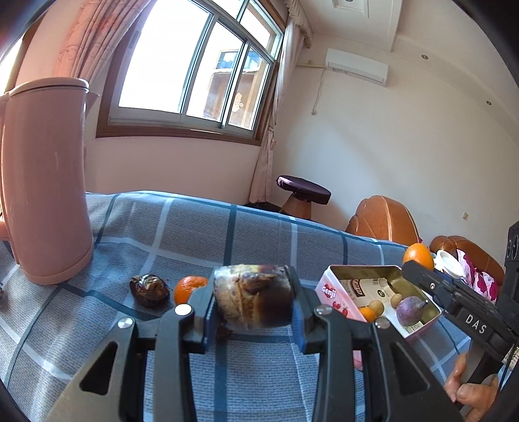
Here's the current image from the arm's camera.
- Could a parallel gripper set to 3.6 inches close around the brown fruit? Write 1 for yes and 0 for no.
- 1
- What's the depth to the brown fruit? Give it in inches.
- around 3.4 inches
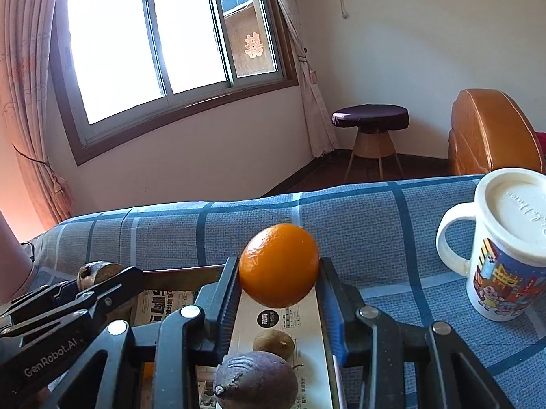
- Could a parallel gripper set to 0.8 inches close around the orange? Write 1 for yes and 0 for no.
- 0
- What's the depth to the orange? Give it in inches.
- around 4.1 inches
